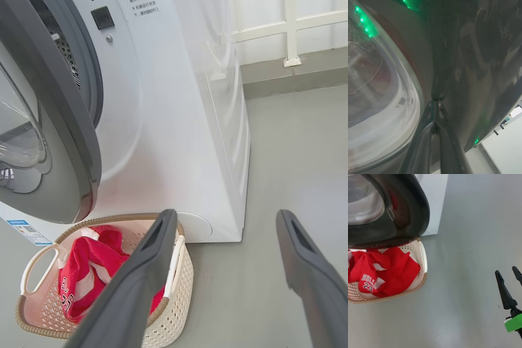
Measured from the camera, the washing machine at (177,120) is 0.372 m away.
Between pixel (83,96) and pixel (248,78), the one more in the foreground is pixel (83,96).
The z-distance from the camera to pixel (242,71) is 1.140 m.
Seen from the camera, pixel (283,121) lies at a depth of 0.876 m.
Between pixel (256,48) and pixel (309,21), the more distant from the lens is pixel (256,48).
The segment joining pixel (242,71) and pixel (309,21) has a length of 0.335 m.
The depth at pixel (149,37) is 0.307 m.
